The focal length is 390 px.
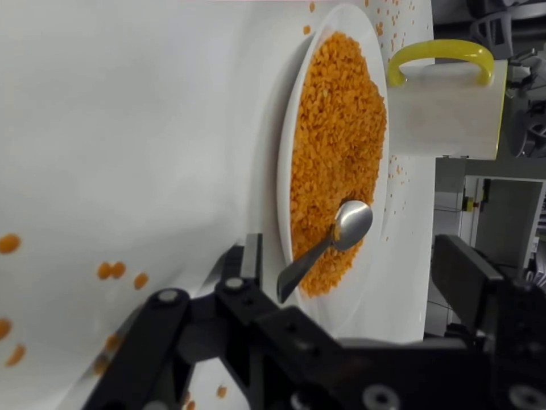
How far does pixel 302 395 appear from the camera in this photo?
77 millimetres

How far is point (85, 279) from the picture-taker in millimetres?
99

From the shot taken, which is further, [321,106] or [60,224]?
[321,106]

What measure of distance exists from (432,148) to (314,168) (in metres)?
0.176

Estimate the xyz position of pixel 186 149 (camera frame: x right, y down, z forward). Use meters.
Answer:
(-0.029, -0.018, 0.128)

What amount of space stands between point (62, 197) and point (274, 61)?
0.380ft

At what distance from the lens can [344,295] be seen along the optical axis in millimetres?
263

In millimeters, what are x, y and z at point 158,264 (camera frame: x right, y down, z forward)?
(-36, 18, 121)

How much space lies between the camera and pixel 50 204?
0.292 feet

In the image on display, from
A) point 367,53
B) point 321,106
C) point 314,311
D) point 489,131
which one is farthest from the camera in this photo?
point 489,131

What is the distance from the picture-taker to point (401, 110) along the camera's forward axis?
0.326 metres

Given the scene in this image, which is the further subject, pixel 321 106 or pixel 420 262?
pixel 420 262

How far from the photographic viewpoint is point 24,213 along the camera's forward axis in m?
0.084

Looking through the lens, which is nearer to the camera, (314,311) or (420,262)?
(314,311)

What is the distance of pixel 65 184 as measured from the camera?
0.300ft

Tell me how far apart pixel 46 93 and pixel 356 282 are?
0.785ft

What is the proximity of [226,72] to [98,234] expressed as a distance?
0.076m

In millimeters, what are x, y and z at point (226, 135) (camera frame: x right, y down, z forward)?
(-18, -26, 147)

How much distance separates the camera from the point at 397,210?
0.474 meters

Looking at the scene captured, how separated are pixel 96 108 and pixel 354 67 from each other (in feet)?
0.510

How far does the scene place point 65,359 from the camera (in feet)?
0.314

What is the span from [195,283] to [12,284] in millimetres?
63

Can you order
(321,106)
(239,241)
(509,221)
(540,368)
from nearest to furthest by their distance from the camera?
(540,368)
(239,241)
(321,106)
(509,221)
